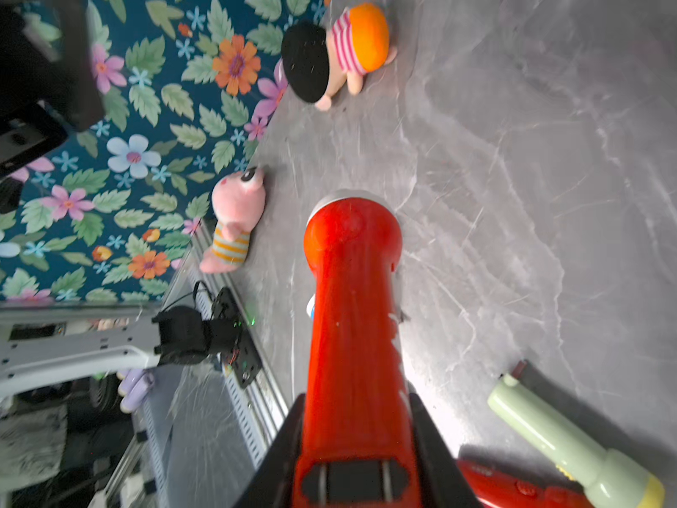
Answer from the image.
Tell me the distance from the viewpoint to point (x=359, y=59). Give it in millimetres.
404mm
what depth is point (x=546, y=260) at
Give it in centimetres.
28.2cm
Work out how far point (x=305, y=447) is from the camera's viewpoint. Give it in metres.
0.063m
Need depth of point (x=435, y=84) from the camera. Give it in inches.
15.0in
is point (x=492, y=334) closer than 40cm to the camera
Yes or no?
Yes
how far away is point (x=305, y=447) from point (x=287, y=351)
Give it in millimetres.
456mm
